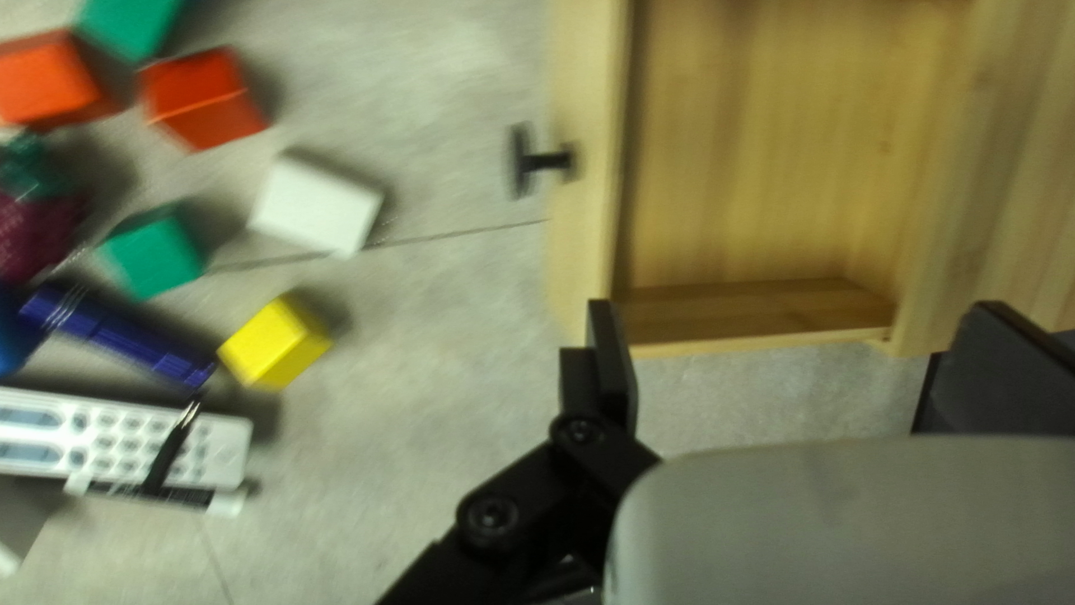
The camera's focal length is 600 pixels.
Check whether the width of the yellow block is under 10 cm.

Yes

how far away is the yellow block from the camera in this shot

31.9 cm

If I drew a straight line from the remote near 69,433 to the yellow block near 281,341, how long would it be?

12.3 cm

